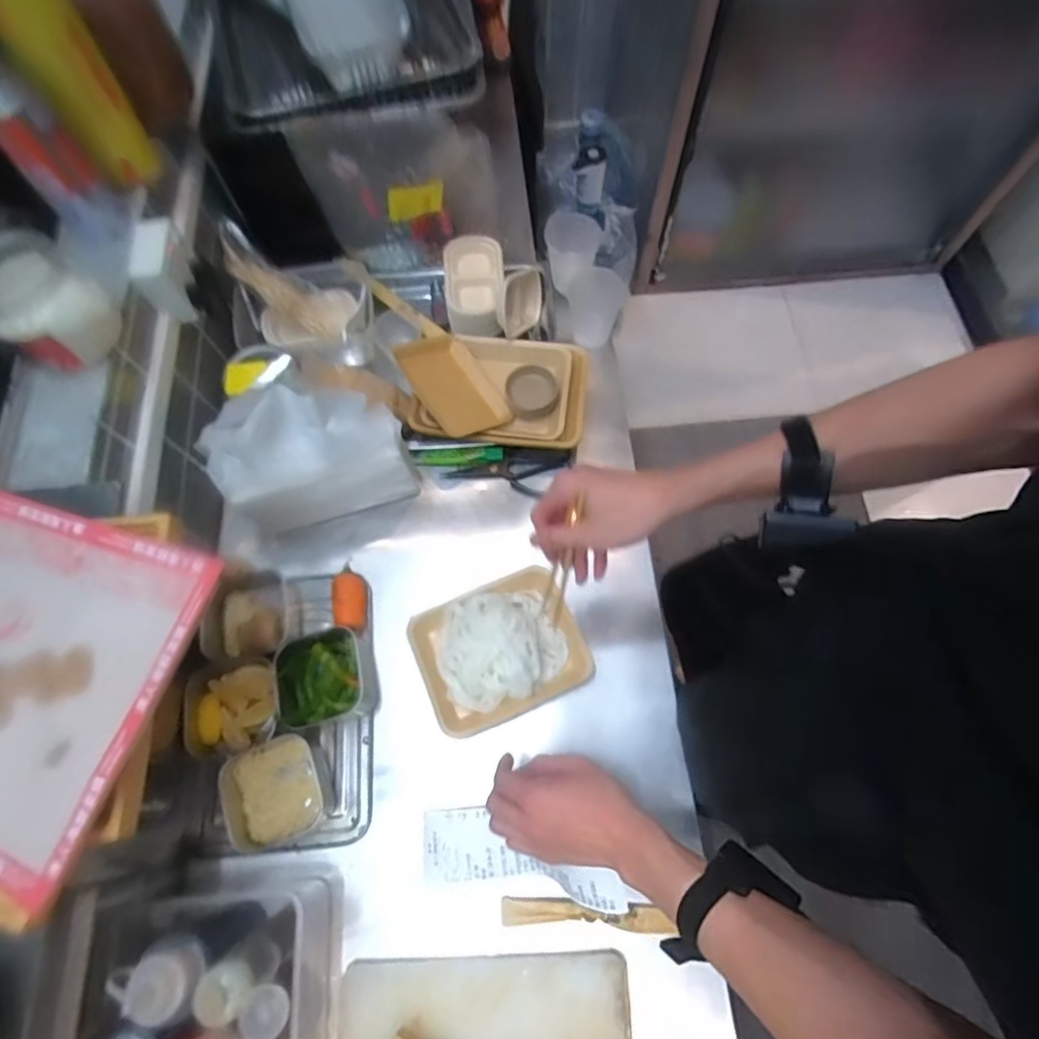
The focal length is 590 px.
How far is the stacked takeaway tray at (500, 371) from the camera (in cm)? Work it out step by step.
Edges: (406, 416), (584, 430)
Physical size ≈ 26.2 cm
Size in pixels = √((584 - 406)² + (430 - 416)²) = 179 px
Depth = focal length · physical size / size in pixels = 590 · 26.2 / 179 = 86.4 cm
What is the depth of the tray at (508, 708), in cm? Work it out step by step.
Edges: (424, 685), (575, 619)
Physical size ≈ 20.9 cm
Size in pixels = √((575 - 424)² + (685 - 619)²) = 165 px
Depth = focal length · physical size / size in pixels = 590 · 20.9 / 165 = 74.7 cm
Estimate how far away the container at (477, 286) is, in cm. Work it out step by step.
Edges: (473, 234), (473, 335)
Physical size ≈ 16.1 cm
Size in pixels = 335 - 234 = 101 px
Depth = focal length · physical size / size in pixels = 590 · 16.1 / 101 = 94.0 cm
